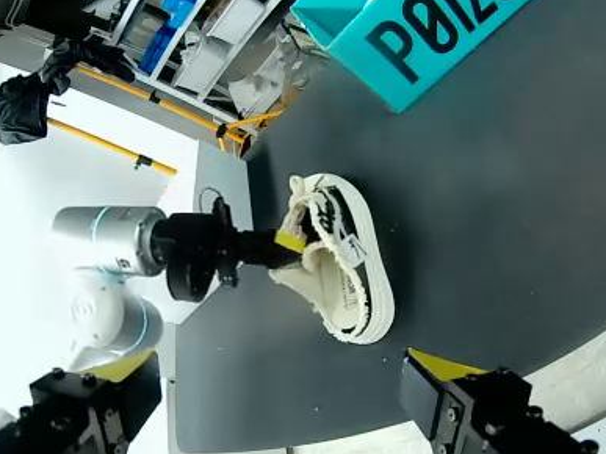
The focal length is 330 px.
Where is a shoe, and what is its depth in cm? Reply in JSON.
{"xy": [331, 240], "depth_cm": 34.6}
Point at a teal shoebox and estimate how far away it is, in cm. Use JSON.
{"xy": [393, 39], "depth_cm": 34.2}
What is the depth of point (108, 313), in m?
0.39
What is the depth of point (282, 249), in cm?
39.5
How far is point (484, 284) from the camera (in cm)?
27.9
